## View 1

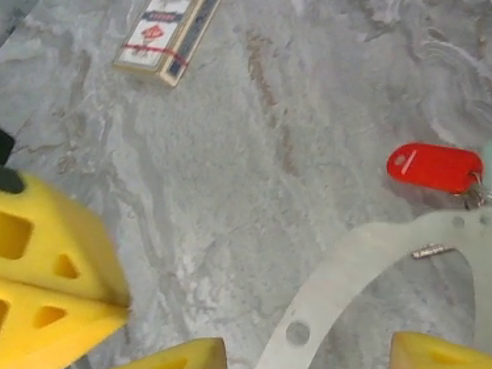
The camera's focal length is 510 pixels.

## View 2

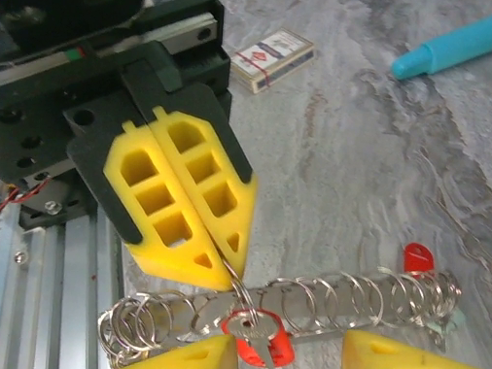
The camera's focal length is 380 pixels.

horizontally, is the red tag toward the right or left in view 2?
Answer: Right
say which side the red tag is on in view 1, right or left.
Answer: Right
